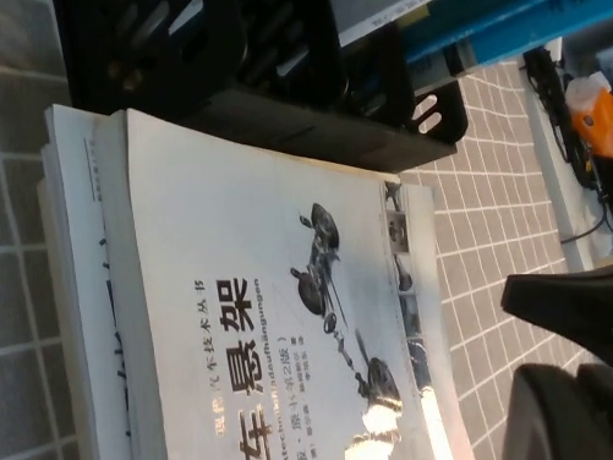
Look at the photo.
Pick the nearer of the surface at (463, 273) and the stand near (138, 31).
The stand near (138, 31)

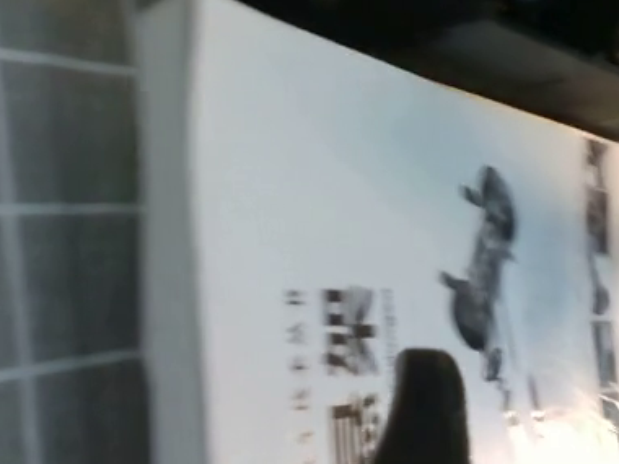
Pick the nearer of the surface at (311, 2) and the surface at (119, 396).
The surface at (119, 396)

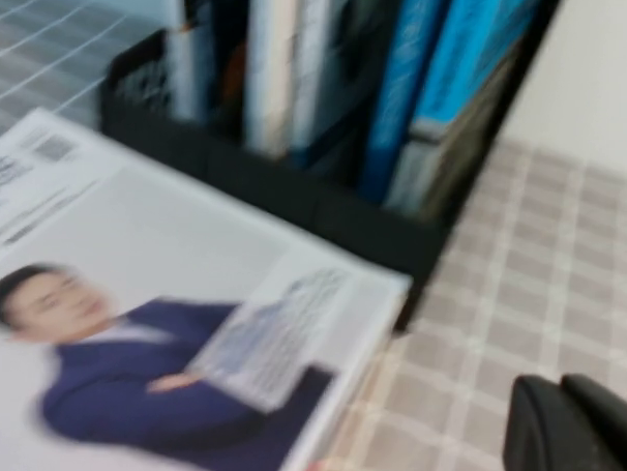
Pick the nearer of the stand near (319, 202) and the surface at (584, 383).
The surface at (584, 383)

